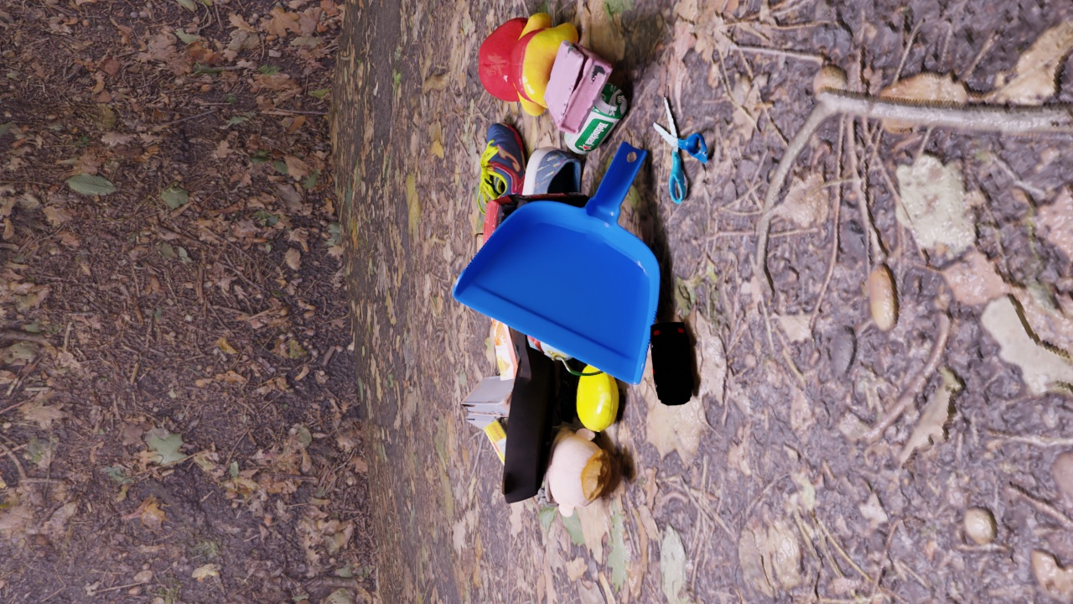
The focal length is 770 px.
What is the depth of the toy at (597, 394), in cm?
102.4
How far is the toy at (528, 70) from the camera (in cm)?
116.1
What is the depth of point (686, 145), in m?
0.838
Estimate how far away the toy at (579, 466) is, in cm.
103.8
